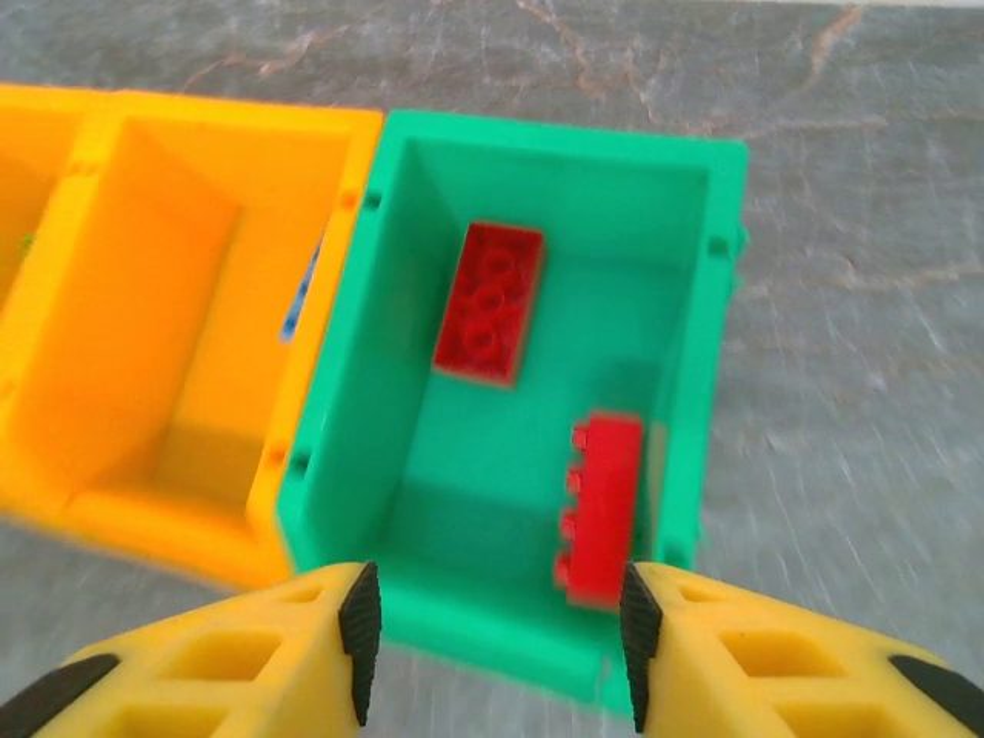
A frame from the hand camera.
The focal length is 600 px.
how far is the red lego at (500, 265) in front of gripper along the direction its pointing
17.0 centimetres
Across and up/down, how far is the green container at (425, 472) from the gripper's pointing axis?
left: 3.1 centimetres; down: 8.0 centimetres
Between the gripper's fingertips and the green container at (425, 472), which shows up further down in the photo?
the gripper's fingertips
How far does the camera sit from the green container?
25.4 centimetres
